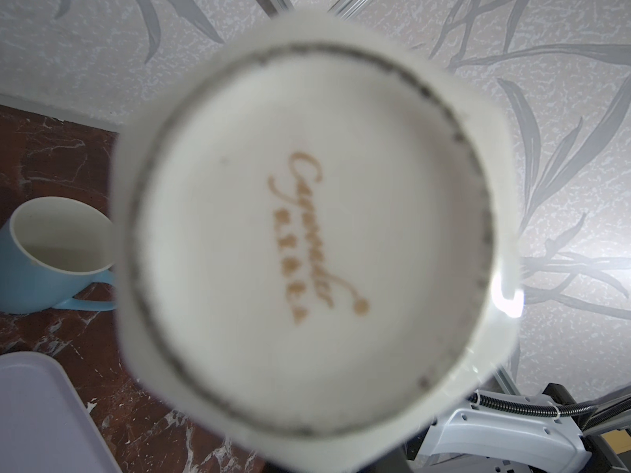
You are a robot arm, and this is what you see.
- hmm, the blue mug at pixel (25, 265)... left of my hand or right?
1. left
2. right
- 1. left
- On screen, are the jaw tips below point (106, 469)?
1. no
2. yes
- 1. no
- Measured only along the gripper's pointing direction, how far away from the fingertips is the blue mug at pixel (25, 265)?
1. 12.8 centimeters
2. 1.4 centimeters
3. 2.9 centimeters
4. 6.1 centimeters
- 1. 12.8 centimeters
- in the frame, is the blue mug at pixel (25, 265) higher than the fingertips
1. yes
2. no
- 1. yes
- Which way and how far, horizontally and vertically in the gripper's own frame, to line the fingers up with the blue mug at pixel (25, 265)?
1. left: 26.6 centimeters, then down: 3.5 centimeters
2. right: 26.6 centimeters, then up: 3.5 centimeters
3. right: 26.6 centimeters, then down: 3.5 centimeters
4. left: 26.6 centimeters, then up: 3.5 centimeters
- 1. left: 26.6 centimeters, then down: 3.5 centimeters
